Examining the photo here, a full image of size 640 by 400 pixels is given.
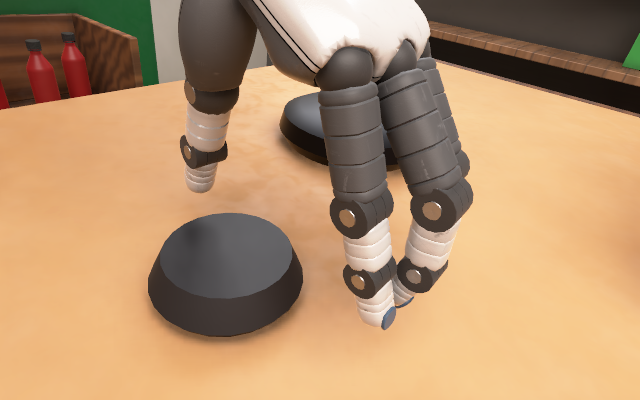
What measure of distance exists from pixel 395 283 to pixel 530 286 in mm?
176

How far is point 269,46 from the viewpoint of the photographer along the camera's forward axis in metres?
0.162

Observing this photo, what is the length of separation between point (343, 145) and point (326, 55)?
36 mm

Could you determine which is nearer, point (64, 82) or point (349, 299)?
point (349, 299)

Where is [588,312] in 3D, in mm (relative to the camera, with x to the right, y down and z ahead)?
(213, 89, 304)

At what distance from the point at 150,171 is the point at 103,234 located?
106mm

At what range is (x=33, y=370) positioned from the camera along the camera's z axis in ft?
0.696

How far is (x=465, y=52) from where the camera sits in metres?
1.818

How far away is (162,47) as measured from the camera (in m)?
2.113

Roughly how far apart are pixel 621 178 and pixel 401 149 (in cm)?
52.4

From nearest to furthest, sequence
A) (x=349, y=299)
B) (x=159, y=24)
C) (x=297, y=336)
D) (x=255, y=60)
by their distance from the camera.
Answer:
(x=297, y=336)
(x=349, y=299)
(x=159, y=24)
(x=255, y=60)

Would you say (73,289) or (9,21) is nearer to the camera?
(73,289)

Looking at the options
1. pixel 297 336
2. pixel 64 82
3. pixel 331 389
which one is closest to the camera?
pixel 331 389

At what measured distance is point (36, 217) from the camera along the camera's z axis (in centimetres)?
31.8

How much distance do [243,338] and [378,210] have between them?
0.133 metres

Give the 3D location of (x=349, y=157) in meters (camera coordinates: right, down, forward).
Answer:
(0.012, -0.018, 0.161)

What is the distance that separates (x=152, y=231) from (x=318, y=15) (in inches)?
9.60

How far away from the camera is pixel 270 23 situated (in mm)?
156

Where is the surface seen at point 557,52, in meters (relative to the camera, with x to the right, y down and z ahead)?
(0.930, -0.578, 1.499)

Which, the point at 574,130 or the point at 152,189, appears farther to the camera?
the point at 574,130

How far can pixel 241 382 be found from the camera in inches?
8.69

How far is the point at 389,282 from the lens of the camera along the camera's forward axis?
0.197 meters

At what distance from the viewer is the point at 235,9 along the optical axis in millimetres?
179
